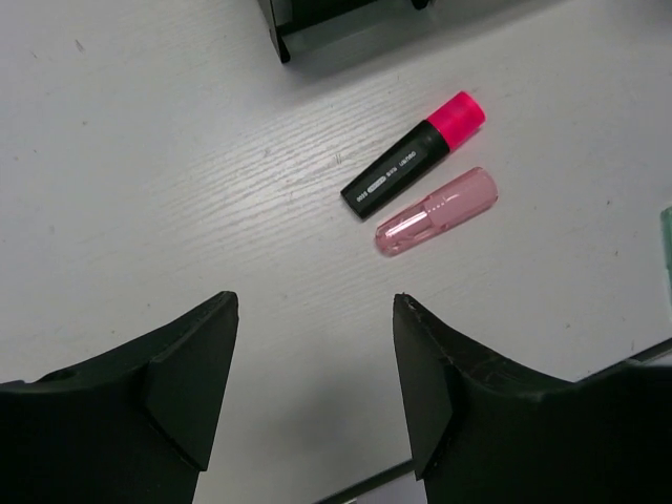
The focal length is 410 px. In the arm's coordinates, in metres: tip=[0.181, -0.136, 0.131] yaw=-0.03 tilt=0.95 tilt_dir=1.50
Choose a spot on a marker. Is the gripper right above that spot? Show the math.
Marker: at (456, 121)
Spot straight below the gripper: (310, 292)
Gap right in the image ~ 0.093 m
Gap up in the image ~ 0.110 m
Image right, in the arm's axes = (cos(yaw), sin(yaw)) = (cos(-0.03), sin(-0.03)) = (1.000, -0.030)
Image up, in the arm's axes = (-sin(yaw), cos(yaw)) = (0.030, 1.000)
Move = gap right * image right + gap up * image up = 0.093 * (1.000, -0.030) + 0.110 * (0.030, 1.000) = (0.096, 0.107) m
Target = tip + move = (0.181, -0.136) + (0.096, 0.107) = (0.277, -0.029) m
Distance to move = sqrt(0.096**2 + 0.107**2) = 0.144 m
Lined up (within 0.02 m)? 0.144 >= 0.02, so no
